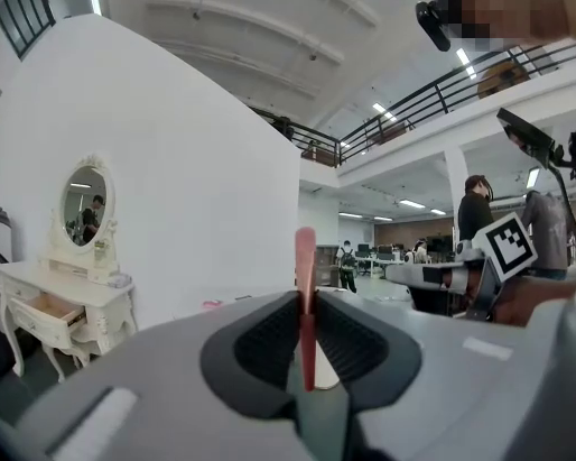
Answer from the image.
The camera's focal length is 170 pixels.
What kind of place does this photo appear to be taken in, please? A large indoor workspace
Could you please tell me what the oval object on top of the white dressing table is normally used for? Looking at one's reflection
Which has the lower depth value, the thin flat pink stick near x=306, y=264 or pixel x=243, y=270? the thin flat pink stick near x=306, y=264
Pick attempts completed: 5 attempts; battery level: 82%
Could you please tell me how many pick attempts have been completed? 5 attempts
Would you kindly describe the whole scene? The view looks over a grey surface, with dark gripper jaws and an upright pinkish stick in the foreground. To the left, an ornate white vanity with an open drawer stands by a plain white wall. On the right, several people are in a large open room with a railed upper level, near a device bearing a black-and-white square marker.
